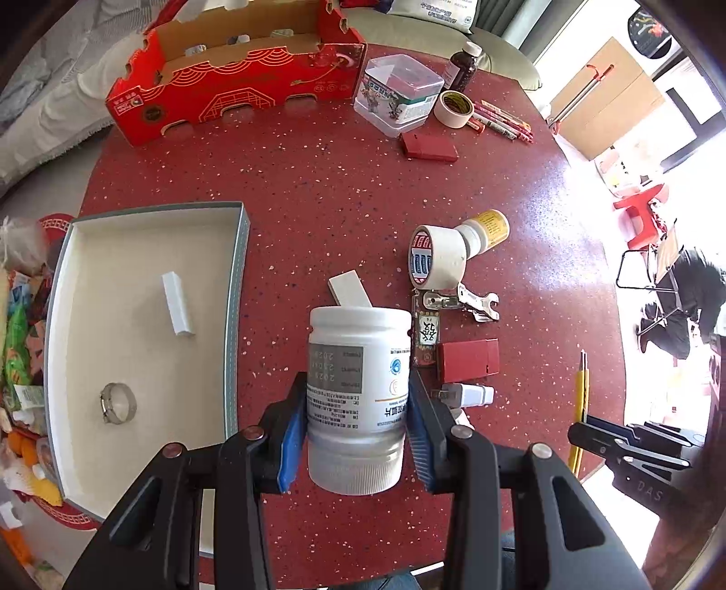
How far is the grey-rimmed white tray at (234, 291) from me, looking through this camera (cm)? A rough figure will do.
19cm

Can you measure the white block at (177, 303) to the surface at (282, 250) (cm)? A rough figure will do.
10cm

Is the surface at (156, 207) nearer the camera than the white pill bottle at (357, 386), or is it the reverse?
The white pill bottle at (357, 386)

